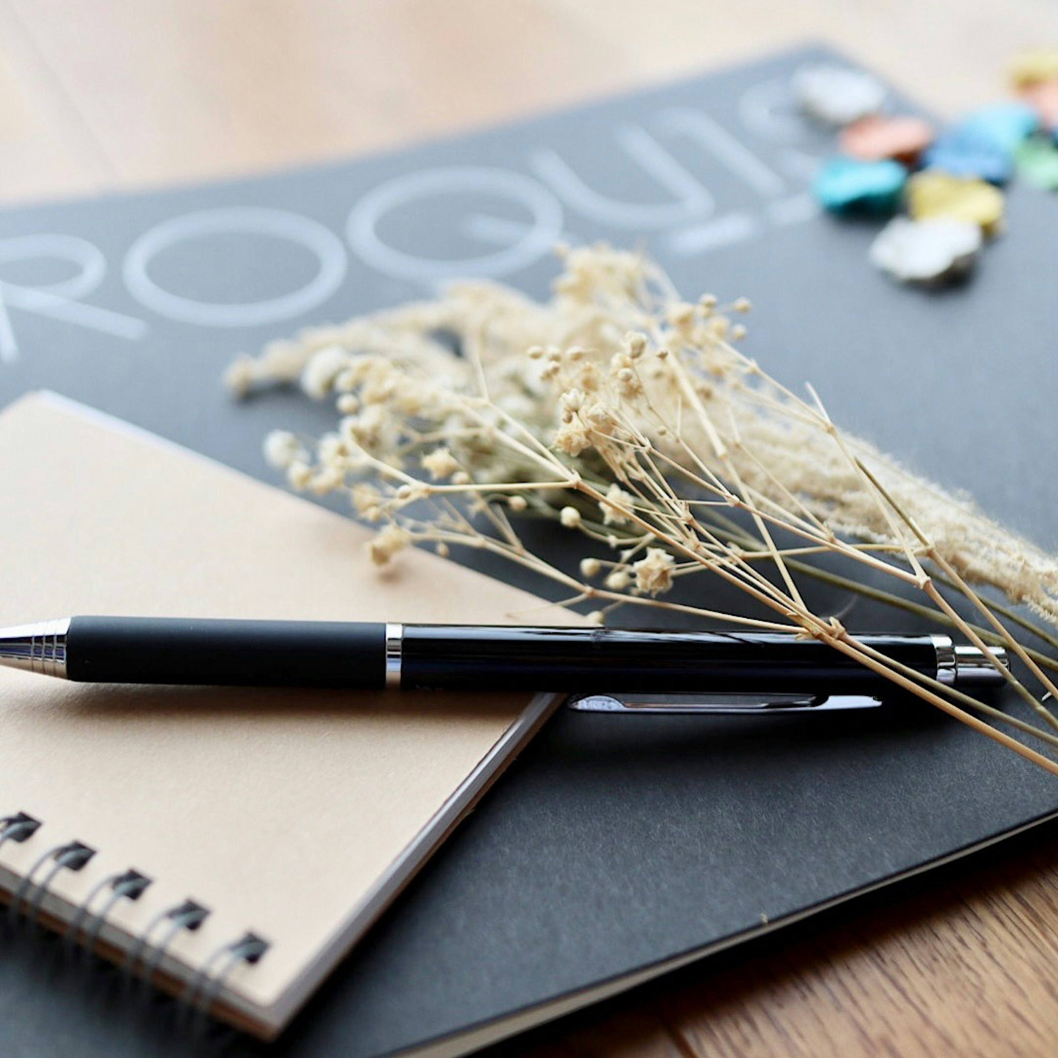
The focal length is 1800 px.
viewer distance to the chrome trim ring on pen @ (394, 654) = 26.0 centimetres
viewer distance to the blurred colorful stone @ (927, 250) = 34.6 centimetres
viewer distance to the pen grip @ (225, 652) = 25.8 centimetres
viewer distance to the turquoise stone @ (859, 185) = 36.3 centimetres
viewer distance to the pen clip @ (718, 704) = 26.6 centimetres
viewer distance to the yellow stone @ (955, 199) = 35.9 centimetres
